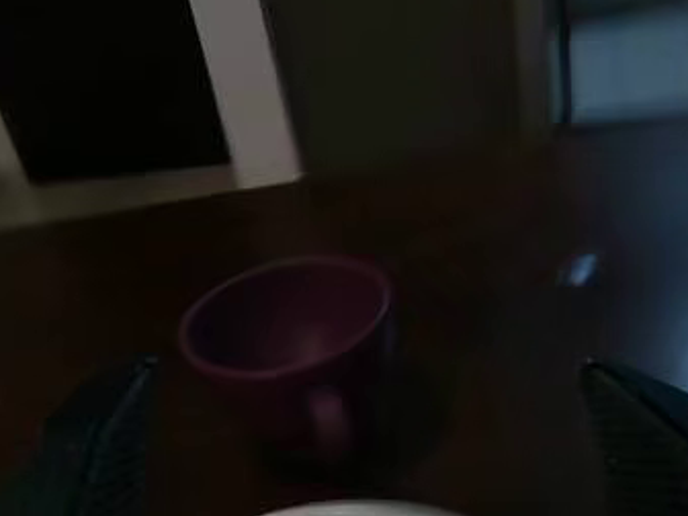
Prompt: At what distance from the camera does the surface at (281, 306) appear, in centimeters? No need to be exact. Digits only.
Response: 38

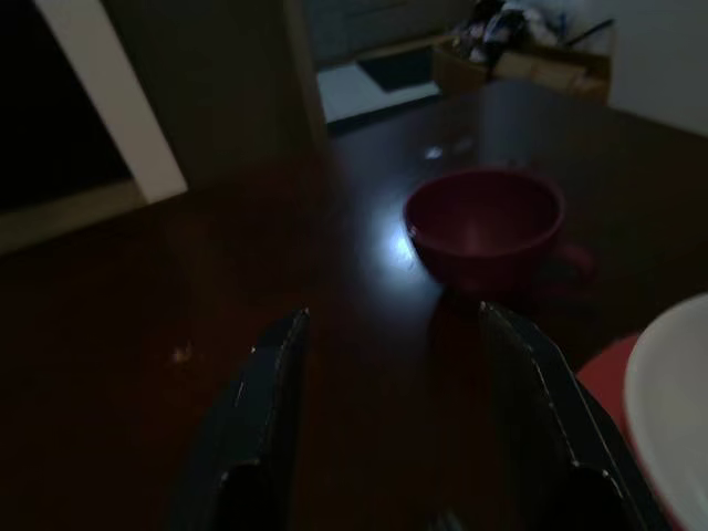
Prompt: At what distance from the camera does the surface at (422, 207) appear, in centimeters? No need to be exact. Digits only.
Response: 30

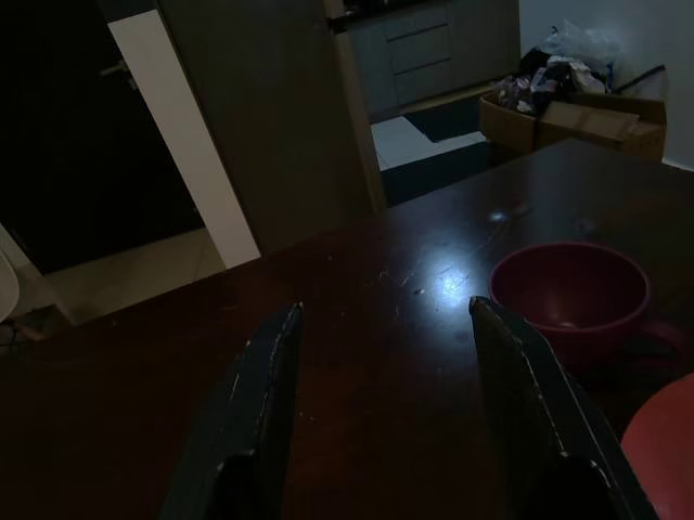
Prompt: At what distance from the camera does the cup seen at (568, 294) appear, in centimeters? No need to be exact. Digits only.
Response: 32

